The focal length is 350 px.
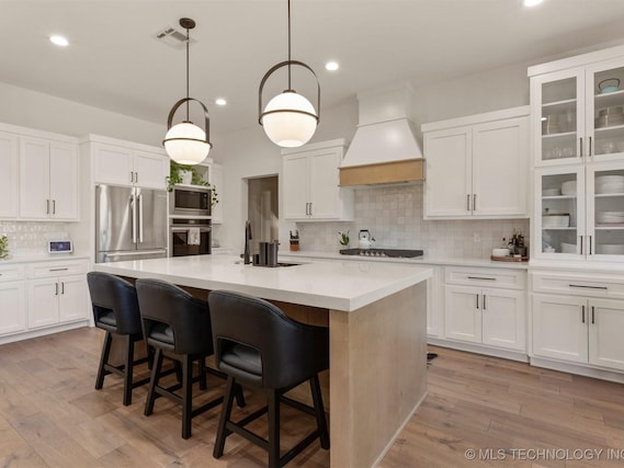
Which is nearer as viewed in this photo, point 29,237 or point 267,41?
point 267,41

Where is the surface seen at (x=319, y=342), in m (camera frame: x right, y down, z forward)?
(0.04, 0.54, 1.75)

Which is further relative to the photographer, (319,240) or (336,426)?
(319,240)

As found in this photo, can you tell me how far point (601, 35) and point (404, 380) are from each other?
11.2 ft

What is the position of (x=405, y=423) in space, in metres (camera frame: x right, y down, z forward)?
(0.57, 1.16, 2.17)

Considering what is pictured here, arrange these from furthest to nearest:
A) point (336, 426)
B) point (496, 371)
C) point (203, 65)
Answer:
1. point (203, 65)
2. point (496, 371)
3. point (336, 426)

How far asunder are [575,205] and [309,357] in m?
2.73

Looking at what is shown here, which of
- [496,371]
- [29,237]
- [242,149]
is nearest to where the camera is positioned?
[496,371]

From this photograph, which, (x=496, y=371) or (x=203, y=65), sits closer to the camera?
(x=496, y=371)

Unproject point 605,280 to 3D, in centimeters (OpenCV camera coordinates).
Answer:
(228, 36, 272)

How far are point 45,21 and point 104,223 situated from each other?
2.22 m

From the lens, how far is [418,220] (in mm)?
4244

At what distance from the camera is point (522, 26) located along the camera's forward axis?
2916 mm

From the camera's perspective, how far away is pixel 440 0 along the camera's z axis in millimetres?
2580

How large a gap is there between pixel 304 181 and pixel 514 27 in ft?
9.22

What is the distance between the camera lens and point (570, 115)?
9.94 feet

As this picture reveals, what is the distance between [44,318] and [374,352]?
3.99 metres

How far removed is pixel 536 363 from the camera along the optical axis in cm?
306

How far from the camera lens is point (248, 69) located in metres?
3.74

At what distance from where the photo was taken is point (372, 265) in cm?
273

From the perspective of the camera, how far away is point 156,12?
273 cm

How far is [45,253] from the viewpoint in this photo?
4.38 meters

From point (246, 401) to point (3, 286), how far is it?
3037mm
